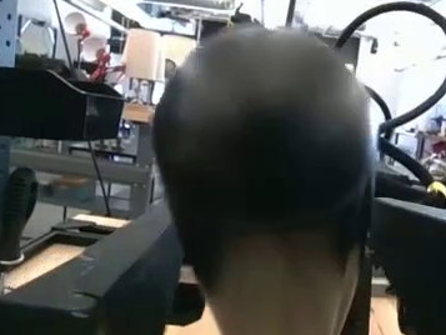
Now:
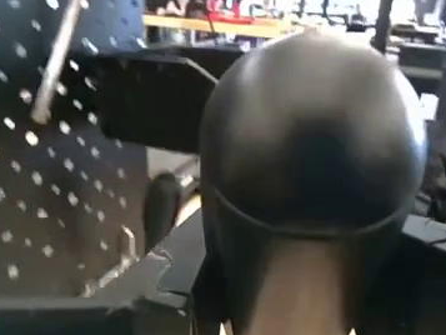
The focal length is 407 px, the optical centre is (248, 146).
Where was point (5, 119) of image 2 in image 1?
out of view
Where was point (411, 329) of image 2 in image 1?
on the gripper
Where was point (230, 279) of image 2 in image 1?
on the gripper
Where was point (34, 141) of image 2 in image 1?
out of view
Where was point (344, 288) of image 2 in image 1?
on the gripper
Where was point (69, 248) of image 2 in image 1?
out of view
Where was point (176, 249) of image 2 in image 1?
on the gripper
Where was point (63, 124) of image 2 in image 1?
out of view
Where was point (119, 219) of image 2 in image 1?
out of view
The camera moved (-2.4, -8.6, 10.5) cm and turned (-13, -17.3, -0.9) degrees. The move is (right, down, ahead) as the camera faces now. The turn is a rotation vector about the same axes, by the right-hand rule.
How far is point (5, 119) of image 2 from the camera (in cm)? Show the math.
In image 1: out of view, so can't triangulate
Depth: about 21.5 cm
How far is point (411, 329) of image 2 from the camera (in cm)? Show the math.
In image 1: it moves with the camera, so can't triangulate
Depth: about 6.7 cm
